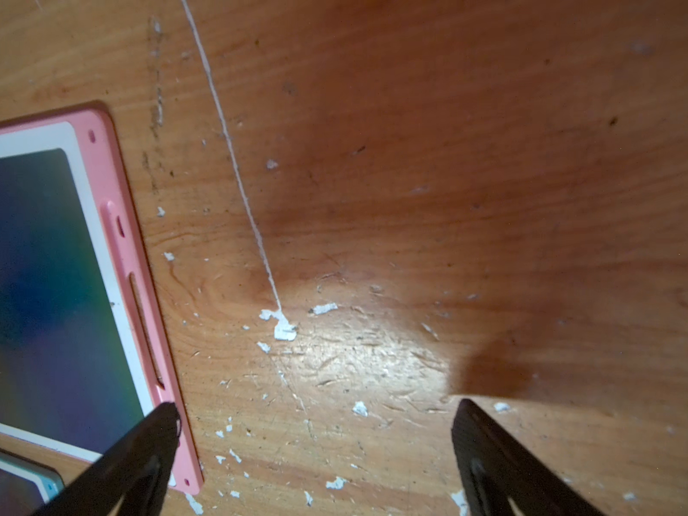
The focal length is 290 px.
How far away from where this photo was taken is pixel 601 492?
0.11 m

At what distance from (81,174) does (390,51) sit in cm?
13.3

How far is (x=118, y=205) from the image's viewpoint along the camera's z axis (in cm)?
11.4

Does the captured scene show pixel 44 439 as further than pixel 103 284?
Yes

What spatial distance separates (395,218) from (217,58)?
0.254 feet

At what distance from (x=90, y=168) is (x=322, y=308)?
4.42 inches

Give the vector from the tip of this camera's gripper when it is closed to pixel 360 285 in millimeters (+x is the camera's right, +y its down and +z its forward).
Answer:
(13, -40, 10)

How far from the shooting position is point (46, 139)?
11.4 cm

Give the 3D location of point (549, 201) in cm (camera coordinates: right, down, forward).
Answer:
(5.6, -1.5, 8.5)

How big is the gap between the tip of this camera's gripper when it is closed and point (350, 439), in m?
0.04

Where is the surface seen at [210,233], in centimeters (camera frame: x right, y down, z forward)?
(-5.5, -0.9, 11.3)

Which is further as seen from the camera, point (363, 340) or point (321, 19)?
point (363, 340)

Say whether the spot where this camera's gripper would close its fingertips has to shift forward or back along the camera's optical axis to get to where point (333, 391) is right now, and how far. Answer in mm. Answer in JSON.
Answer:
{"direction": "forward", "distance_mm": 26}

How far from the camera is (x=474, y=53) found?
0.258 feet

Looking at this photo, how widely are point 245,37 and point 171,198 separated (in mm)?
63

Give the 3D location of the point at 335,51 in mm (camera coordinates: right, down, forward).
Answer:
(-3, -57, 85)

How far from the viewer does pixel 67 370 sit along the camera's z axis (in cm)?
16.1

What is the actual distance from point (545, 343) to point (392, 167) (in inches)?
2.78

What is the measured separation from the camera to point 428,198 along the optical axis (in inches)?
3.62

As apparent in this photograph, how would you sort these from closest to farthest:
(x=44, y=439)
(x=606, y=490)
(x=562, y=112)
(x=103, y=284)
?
(x=562, y=112) < (x=606, y=490) < (x=103, y=284) < (x=44, y=439)

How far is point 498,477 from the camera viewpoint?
0.08 m

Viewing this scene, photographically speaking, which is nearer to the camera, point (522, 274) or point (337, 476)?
point (522, 274)

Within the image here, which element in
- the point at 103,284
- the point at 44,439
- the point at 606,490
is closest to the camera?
the point at 606,490

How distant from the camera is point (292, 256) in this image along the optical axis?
4.25 inches

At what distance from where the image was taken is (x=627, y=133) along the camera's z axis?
0.252 feet

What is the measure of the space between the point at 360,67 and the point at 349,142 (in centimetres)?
2.0

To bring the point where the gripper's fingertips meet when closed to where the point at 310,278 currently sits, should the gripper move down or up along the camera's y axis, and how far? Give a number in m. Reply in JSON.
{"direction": "up", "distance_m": 0.042}
